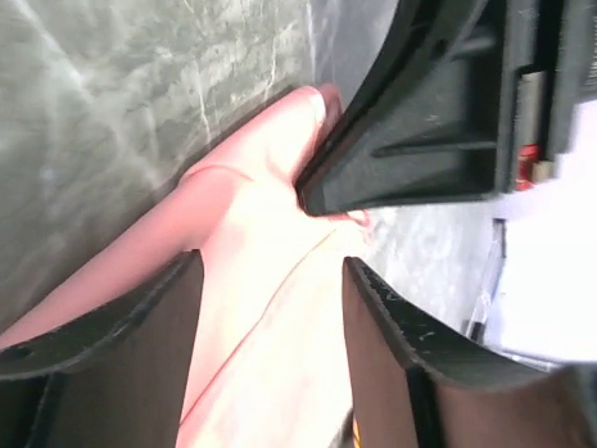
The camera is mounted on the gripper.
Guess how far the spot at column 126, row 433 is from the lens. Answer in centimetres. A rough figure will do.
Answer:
8 cm from the camera.
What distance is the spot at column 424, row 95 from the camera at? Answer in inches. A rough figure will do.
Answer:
Looks like 7 in.
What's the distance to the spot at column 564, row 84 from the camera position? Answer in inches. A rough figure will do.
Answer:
7 in, roughly.
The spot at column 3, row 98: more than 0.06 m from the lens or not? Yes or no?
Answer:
yes
